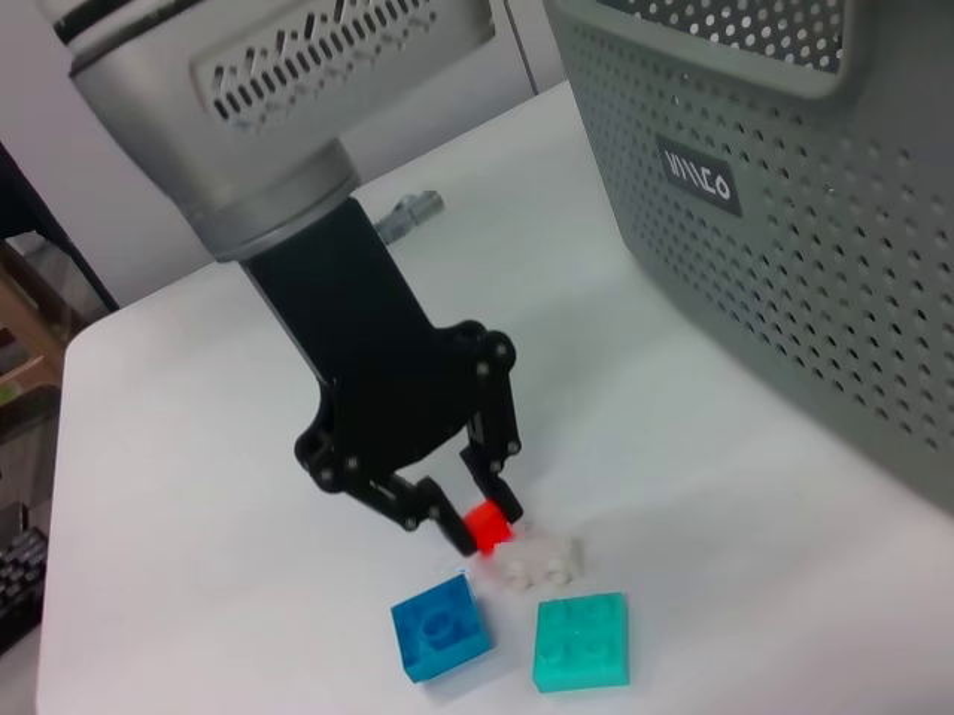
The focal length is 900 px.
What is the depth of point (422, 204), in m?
0.651
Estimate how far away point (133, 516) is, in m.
0.489
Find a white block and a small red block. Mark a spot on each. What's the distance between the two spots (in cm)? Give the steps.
White block: pixel (540, 560), depth ≈ 35.3 cm
Small red block: pixel (488, 528), depth ≈ 36.2 cm
Gap across the image ≈ 2.3 cm
Depth gap = 36.2 - 35.3 = 0.9 cm
Distance = √(gap across the image² + depth gap²) = √(2.3² + 0.9²) = 2.5 cm
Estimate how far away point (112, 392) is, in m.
0.613
